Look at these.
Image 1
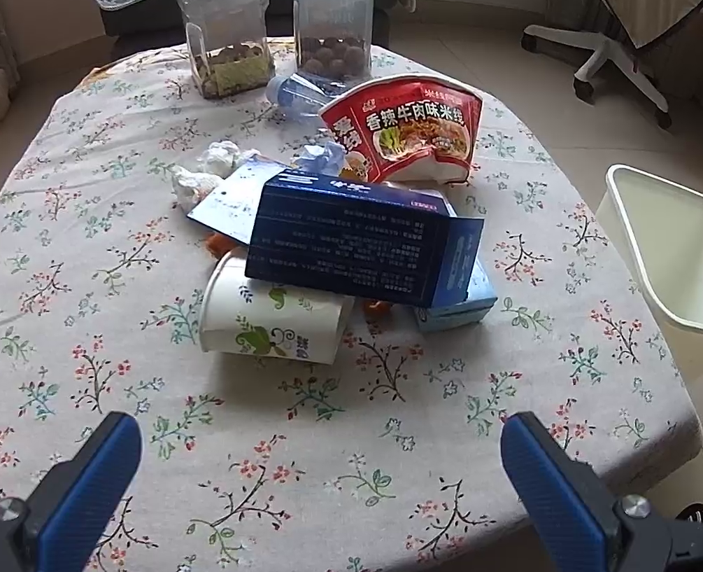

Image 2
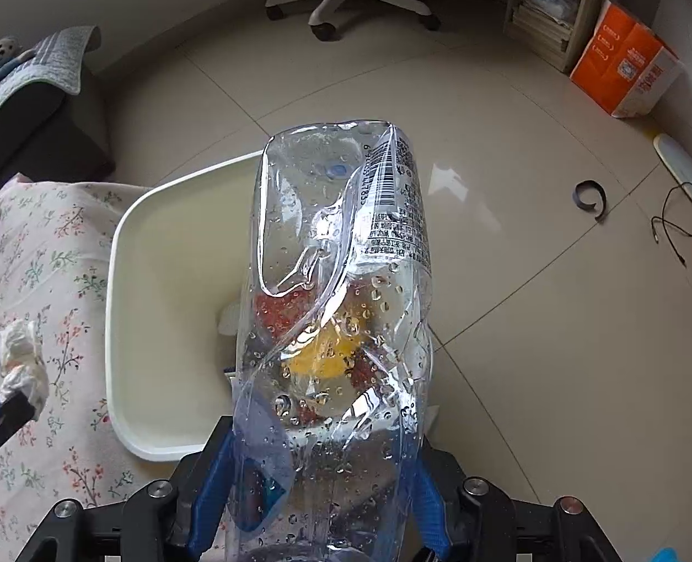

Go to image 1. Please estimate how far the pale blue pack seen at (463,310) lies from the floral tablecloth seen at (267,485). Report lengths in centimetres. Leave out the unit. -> 16.5
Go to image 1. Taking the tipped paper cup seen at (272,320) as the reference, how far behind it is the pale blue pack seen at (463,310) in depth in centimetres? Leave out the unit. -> 3.6
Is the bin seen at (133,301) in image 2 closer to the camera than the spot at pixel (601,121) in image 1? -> yes
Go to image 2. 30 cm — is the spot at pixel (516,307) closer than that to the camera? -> no
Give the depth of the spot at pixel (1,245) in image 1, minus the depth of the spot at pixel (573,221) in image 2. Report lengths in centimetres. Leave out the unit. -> -20.6
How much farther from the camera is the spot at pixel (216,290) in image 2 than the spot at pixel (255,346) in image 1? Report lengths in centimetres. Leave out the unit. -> 13.2
